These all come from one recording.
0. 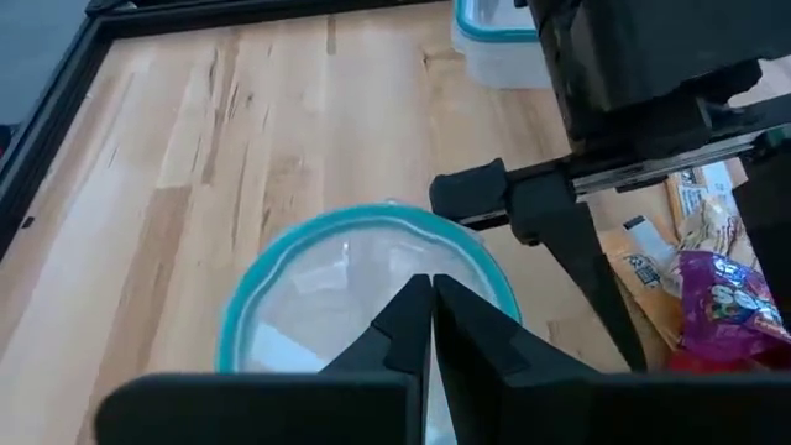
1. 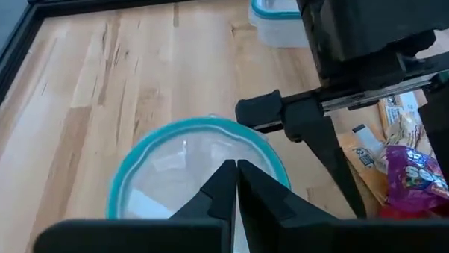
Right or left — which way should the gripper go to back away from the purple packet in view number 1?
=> Left.
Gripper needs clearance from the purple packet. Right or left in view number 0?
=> Left.
